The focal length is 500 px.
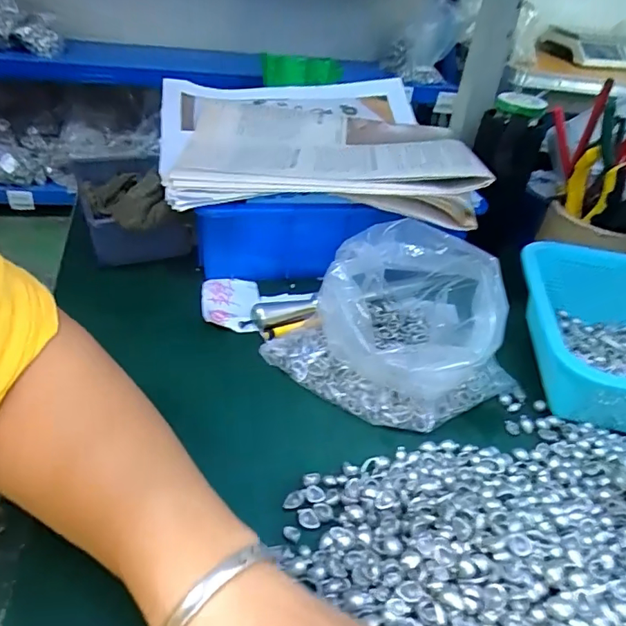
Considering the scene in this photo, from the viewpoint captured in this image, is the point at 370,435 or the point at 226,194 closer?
the point at 370,435

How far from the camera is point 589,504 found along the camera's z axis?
0.322 metres

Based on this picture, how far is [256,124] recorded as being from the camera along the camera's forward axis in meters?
0.553

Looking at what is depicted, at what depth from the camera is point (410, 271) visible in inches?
17.32

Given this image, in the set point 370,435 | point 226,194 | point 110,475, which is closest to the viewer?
point 110,475

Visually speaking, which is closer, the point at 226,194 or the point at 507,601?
the point at 507,601

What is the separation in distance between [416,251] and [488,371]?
115 mm

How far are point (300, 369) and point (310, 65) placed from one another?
143.3 centimetres

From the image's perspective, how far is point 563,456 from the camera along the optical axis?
1.172 ft

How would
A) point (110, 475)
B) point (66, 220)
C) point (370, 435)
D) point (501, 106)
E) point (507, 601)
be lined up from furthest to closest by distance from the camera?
point (66, 220), point (501, 106), point (370, 435), point (507, 601), point (110, 475)

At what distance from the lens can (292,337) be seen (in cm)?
42.3

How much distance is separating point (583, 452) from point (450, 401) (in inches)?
3.81

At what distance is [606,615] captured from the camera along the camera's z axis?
0.251m

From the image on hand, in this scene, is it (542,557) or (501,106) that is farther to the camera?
(501,106)

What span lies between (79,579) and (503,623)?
0.712 ft

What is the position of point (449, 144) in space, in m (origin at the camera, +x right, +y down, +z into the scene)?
(0.136, -0.168, 0.503)

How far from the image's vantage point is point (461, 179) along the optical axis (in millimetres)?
429

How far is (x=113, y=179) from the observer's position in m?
0.507

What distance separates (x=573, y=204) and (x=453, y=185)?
13.2cm

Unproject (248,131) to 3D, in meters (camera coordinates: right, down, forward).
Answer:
(-0.070, -0.196, 0.543)

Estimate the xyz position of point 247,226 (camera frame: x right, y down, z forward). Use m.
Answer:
(-0.059, -0.078, 0.456)

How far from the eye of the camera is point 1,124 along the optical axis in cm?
218.8

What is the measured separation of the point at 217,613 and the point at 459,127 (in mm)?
525
